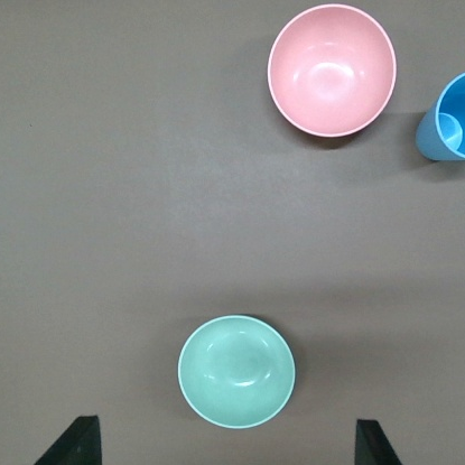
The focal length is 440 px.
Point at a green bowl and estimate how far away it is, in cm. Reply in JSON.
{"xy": [236, 371], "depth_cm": 54.4}
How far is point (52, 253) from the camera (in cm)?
54.5
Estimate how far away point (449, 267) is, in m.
0.526
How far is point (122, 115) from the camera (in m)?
0.523
